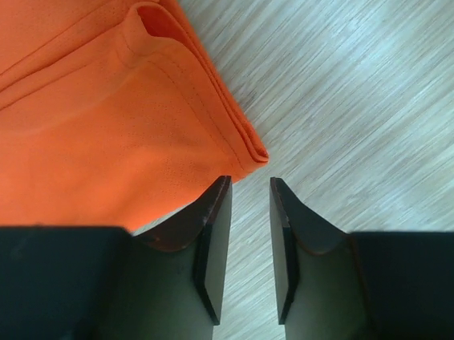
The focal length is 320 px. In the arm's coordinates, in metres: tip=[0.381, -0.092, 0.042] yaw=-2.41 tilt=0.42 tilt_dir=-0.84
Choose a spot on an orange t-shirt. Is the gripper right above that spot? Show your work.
Orange t-shirt: pixel (120, 121)
Spot straight below the gripper: (249, 167)
Error right in the image ≈ -0.062 m
Error up in the image ≈ 0.026 m
Image right, in the arm's axes = (cos(yaw), sin(yaw)) = (cos(-2.41), sin(-2.41)) = (-0.744, -0.668)
Image up, in the arm's axes = (-sin(yaw), cos(yaw)) = (0.668, -0.744)
Move = error right · image right + error up · image up = -0.062 · (-0.744, -0.668) + 0.026 · (0.668, -0.744) = (0.063, 0.022) m
New position = tip + move = (0.381, -0.092) + (0.063, 0.022) = (0.444, -0.070) m
Length of the move = √(0.063² + 0.022²) = 0.067 m
Lined up (within 0.02 m)? 0.067 ≥ 0.02, so no
